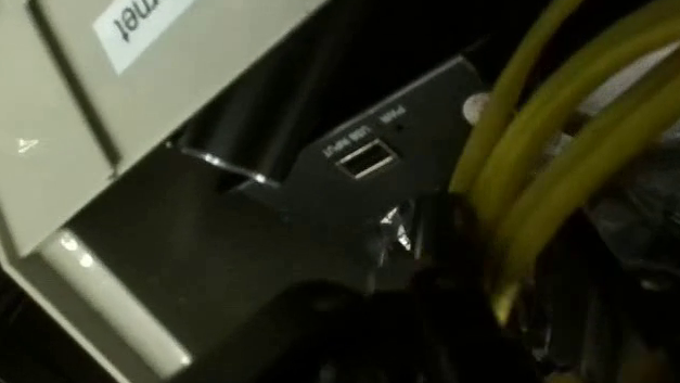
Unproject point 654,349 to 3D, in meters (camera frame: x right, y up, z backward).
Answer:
(0.043, -0.021, -0.106)

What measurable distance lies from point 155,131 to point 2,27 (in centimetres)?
4.9

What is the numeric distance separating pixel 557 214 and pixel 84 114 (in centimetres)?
10.2

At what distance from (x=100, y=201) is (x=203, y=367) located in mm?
115

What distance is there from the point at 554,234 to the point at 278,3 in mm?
70

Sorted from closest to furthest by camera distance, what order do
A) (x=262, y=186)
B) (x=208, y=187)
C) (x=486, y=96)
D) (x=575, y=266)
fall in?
1. (x=575, y=266)
2. (x=486, y=96)
3. (x=262, y=186)
4. (x=208, y=187)

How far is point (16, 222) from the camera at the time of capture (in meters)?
0.201

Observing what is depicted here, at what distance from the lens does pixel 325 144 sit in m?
0.188

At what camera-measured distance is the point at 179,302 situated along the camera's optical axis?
0.214 meters

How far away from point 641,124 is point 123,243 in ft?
0.433

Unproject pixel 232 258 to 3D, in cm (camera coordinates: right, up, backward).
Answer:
(-3.0, -1.9, -22.8)

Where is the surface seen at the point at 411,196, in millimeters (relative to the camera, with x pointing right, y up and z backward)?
(19, -1, -205)

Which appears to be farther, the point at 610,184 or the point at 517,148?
the point at 610,184

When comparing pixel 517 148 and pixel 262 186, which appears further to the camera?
pixel 262 186

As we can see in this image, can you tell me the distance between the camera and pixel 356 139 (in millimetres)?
185

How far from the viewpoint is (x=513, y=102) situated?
0.156 m

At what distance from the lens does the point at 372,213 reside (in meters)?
0.213

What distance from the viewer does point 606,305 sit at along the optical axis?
13.0 centimetres

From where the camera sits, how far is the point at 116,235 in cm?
20.7

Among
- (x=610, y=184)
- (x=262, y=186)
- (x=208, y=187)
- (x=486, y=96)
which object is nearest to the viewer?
(x=486, y=96)

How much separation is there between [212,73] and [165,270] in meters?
0.077

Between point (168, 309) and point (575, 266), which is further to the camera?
point (168, 309)

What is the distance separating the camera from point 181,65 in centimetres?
15.7
